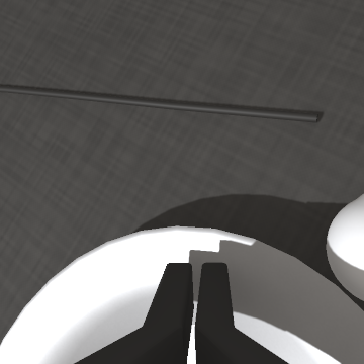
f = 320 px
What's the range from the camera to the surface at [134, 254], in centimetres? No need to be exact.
12 cm
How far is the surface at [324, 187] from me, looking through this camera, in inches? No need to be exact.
5 in
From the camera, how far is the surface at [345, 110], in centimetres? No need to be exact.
12 cm
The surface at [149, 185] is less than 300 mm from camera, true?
yes
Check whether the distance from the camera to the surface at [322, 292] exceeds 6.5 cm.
yes
